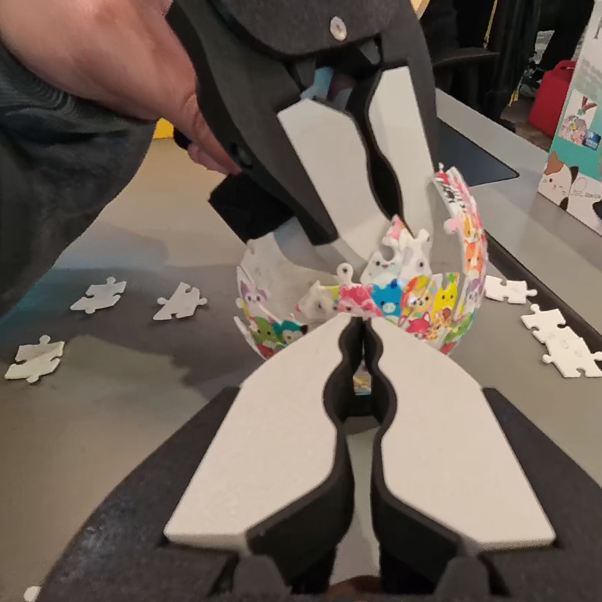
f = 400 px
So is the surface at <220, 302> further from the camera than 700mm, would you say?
no
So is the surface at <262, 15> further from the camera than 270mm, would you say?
no
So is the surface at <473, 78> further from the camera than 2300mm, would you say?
no
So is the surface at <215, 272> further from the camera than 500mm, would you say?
no
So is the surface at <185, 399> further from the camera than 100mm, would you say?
yes
